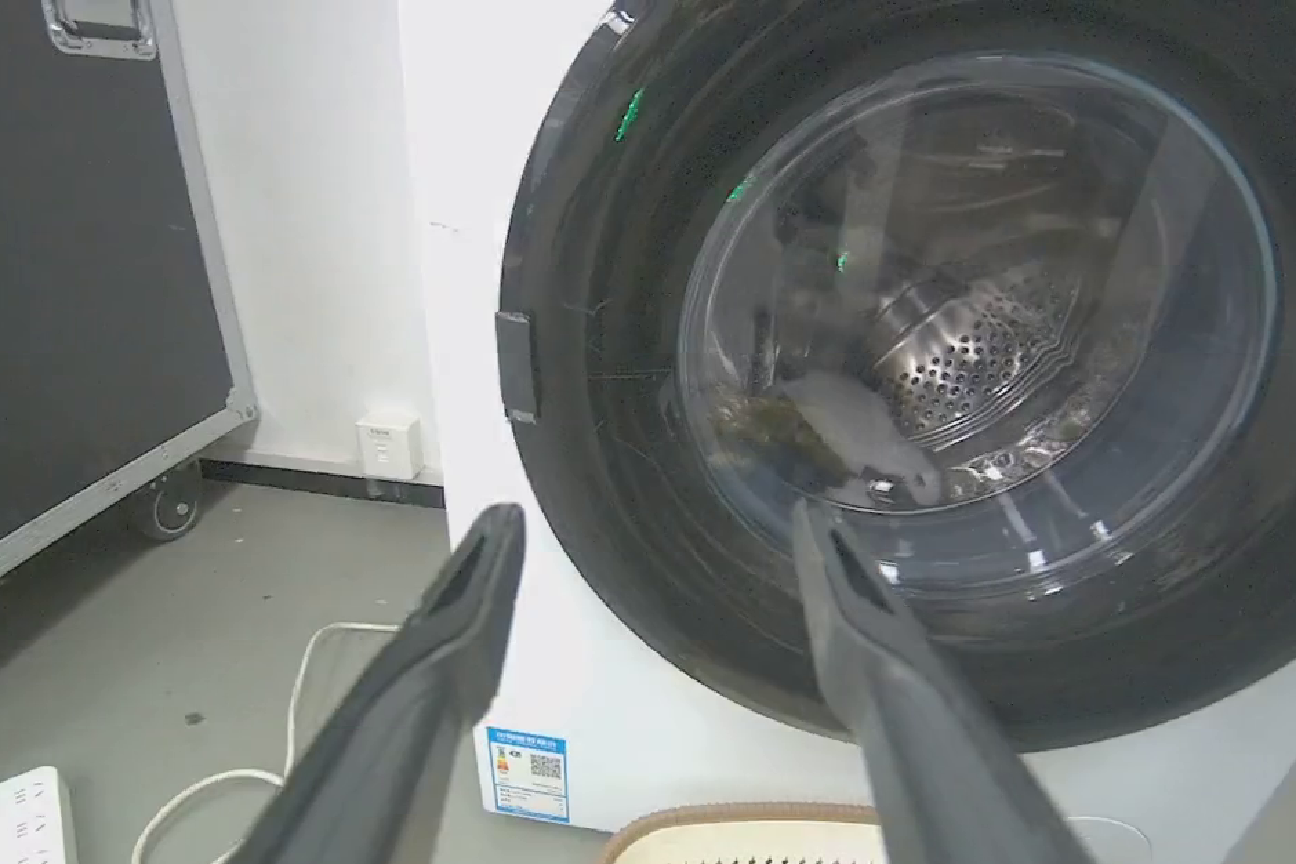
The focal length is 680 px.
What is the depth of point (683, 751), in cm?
53.8
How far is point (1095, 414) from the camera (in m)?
0.395
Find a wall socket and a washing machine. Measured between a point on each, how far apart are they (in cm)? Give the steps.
Wall socket: at (385, 425), depth ≈ 108.4 cm
Washing machine: at (1053, 280), depth ≈ 36.9 cm
Gap in the image plane ≈ 66.7 cm
Depth gap = 108.4 - 36.9 = 71.5 cm
Straight-line distance = √(gap in the image plane² + depth gap²) = √(66.7² + 71.5²) = 97.8 cm
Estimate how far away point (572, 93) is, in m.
0.316
